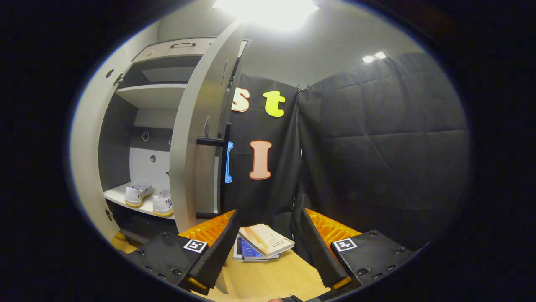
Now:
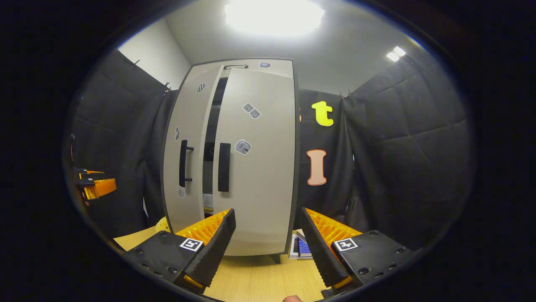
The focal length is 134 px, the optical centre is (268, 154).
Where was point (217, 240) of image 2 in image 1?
on the gripper
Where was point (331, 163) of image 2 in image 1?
[276, 157]
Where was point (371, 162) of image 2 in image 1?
[321, 159]
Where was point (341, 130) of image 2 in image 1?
[291, 123]
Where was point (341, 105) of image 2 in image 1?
[296, 97]
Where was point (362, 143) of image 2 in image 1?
[312, 137]
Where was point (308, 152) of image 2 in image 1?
[251, 143]
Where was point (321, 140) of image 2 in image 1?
[267, 131]
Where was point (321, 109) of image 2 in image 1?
[273, 99]
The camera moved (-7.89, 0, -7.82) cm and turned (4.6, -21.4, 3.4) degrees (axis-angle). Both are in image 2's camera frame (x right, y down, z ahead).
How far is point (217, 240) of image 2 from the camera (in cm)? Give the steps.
Match in image 1: it moves with the camera, so can't triangulate
Estimated depth ~ 8.0 cm
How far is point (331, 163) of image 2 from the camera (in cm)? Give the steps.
Match in image 1: (276, 157)
Lens distortion: small
Without the rotation = (276, 157) rotated by (-4.6, 21.4, -3.4) degrees = (331, 167)
Disparity in y = 167 - 163 = 4 px, too small to triangulate
Estimated depth ~ 96.9 cm
